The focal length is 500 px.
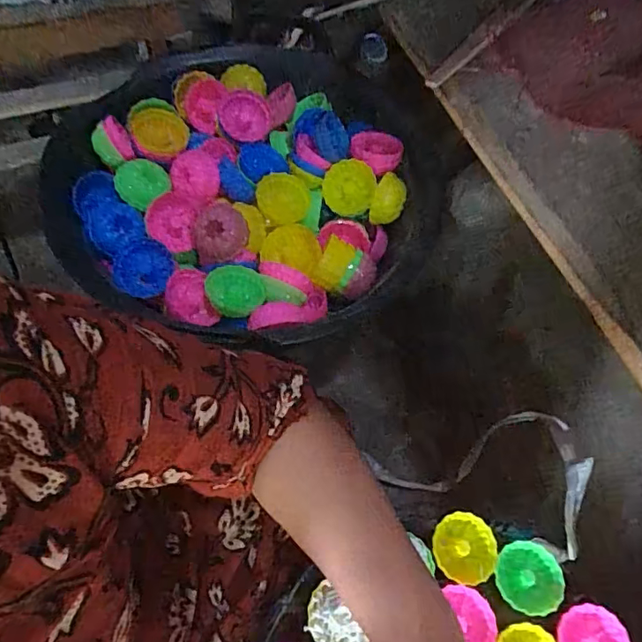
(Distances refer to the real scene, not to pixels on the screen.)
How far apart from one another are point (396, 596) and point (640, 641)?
0.681 m

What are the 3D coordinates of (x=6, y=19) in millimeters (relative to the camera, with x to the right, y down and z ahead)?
(-321, -307, 506)

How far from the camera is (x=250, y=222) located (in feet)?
1.771

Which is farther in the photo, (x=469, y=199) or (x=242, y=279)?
(x=469, y=199)

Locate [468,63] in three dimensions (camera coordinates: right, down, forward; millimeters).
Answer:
(148, -259, 497)

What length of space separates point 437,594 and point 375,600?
0.117 ft

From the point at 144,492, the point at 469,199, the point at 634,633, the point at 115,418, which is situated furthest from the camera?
the point at 469,199

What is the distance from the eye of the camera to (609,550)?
779 millimetres

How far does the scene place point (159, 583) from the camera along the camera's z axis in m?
0.451

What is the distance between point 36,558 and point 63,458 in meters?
0.047

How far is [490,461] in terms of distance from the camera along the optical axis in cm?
81.1

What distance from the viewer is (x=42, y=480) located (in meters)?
0.210

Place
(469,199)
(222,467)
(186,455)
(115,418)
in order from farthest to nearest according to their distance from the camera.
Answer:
(469,199)
(222,467)
(186,455)
(115,418)

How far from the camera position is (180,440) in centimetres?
27.0

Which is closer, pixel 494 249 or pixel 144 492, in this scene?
pixel 144 492

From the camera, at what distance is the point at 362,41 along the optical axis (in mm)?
641

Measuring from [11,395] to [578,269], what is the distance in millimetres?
410

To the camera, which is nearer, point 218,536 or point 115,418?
point 115,418

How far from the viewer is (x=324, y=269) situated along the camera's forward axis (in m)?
0.537

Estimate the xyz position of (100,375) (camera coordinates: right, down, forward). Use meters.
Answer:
(-0.104, 0.026, 0.236)

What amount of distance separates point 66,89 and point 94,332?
2.799 ft

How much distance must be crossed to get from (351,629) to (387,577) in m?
0.185

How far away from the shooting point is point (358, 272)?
1.767 ft
